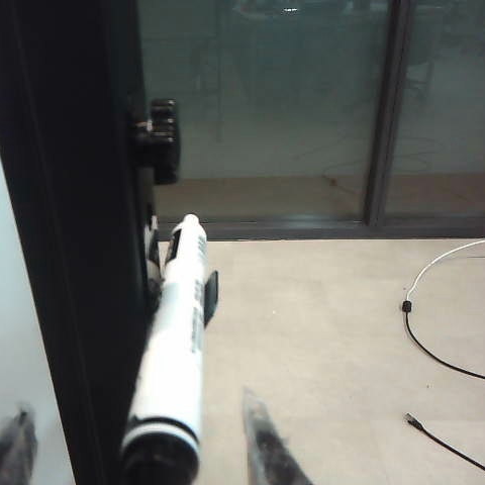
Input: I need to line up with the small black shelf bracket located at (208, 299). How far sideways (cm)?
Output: 1.6 cm right.
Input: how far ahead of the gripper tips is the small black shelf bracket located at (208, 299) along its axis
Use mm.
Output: 54 mm.
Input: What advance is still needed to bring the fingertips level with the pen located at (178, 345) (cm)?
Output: 2.3 cm.
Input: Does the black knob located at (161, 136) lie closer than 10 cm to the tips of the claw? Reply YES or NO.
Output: YES.
